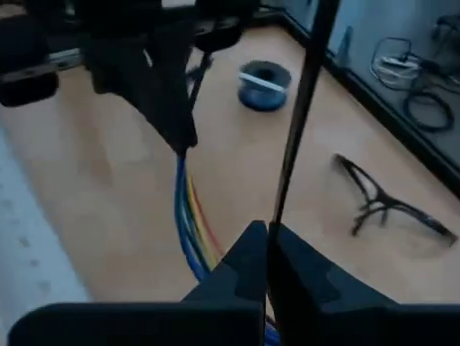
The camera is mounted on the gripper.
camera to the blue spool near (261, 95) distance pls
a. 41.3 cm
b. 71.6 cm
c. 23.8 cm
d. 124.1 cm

a.

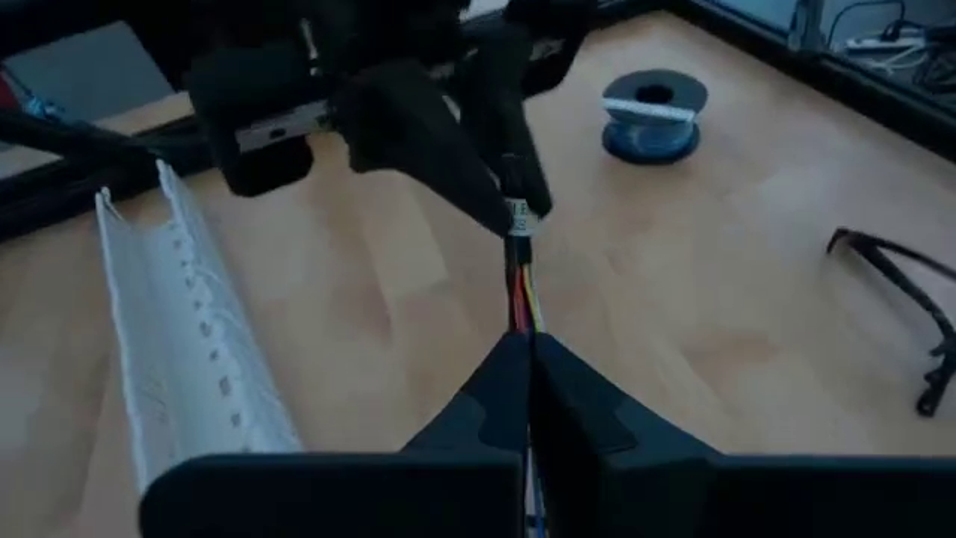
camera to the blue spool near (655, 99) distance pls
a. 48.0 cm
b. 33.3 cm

b.

